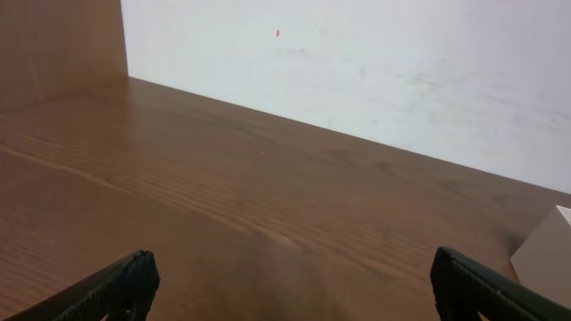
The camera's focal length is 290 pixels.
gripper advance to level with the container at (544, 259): 15.7 centimetres
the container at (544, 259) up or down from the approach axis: down
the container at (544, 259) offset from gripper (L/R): 27.3 centimetres right
